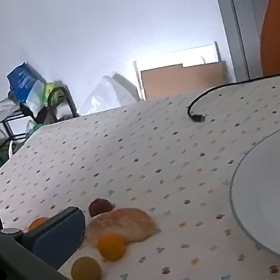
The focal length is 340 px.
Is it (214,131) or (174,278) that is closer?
(174,278)

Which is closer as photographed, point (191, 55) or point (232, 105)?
point (232, 105)

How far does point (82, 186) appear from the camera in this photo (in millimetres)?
444

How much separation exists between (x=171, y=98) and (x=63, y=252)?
0.510 metres

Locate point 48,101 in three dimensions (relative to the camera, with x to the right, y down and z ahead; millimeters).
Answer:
(-541, -219, 1955)

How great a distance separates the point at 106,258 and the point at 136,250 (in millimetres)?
29

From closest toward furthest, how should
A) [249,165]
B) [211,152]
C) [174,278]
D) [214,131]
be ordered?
[174,278] < [249,165] < [211,152] < [214,131]

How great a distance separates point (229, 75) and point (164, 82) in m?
0.356

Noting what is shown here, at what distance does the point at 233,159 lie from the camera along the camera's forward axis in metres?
0.382

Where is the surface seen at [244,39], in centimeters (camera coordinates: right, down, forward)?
(52.8, -52.1, 165.2)

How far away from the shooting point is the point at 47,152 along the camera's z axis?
0.584 metres

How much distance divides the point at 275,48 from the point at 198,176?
415 mm

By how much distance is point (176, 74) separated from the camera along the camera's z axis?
178.3 cm

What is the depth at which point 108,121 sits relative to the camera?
2.021ft

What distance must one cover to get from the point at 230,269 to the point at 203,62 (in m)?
1.615

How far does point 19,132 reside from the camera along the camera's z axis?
7.199ft

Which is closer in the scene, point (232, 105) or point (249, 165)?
point (249, 165)

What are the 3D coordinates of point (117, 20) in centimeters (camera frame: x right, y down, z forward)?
(-13.5, -65.4, 180.1)

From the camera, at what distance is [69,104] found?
2.107 meters

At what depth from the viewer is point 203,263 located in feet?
0.871

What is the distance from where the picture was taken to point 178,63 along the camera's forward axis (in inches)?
70.00

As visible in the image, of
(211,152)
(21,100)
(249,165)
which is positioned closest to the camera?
(249,165)

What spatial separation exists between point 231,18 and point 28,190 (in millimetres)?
1462
